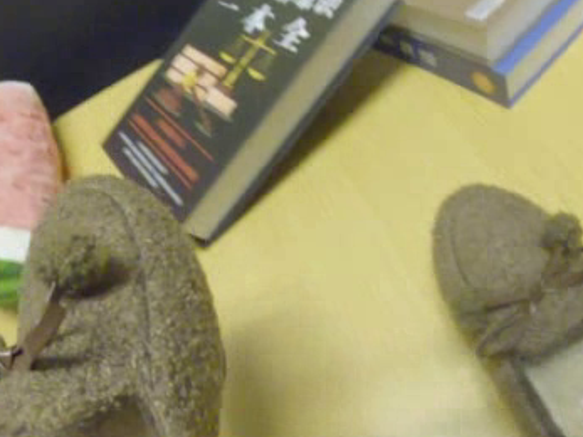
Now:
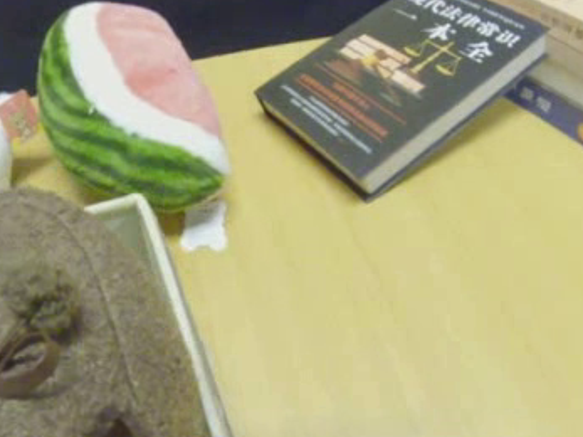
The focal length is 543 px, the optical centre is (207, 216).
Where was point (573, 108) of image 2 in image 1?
[458, 56]
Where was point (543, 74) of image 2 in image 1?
[410, 22]
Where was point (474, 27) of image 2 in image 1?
[293, 1]
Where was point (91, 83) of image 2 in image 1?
out of view
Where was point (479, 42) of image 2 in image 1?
[296, 21]
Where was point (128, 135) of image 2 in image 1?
out of view
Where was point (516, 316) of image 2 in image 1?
[354, 376]
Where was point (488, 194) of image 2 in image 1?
[352, 205]
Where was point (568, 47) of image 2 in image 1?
out of view
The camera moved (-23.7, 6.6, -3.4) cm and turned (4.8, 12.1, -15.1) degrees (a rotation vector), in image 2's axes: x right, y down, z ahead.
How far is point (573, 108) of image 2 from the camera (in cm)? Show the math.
Match in image 1: (458, 56)
Lens distortion: too large to triangulate
Depth by eye ≈ 46.3 cm
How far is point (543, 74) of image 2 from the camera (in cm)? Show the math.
Match in image 1: (410, 22)
Lens distortion: too large to triangulate
Depth by eye ≈ 48.1 cm
